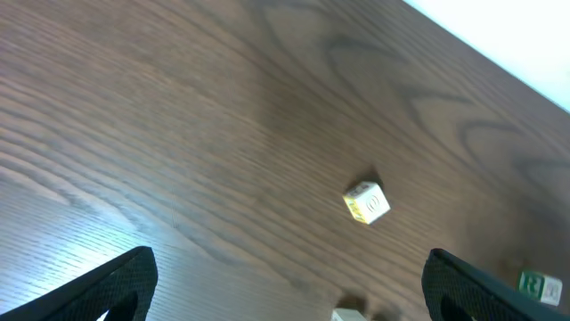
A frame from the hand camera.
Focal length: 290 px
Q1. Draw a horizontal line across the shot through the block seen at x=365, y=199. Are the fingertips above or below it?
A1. Below.

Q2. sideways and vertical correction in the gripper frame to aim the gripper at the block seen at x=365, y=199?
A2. Right by 0.079 meters; down by 0.091 meters.

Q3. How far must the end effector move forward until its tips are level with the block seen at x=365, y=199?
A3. Roughly 0.175 meters.

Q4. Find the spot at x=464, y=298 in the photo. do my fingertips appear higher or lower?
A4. Higher.

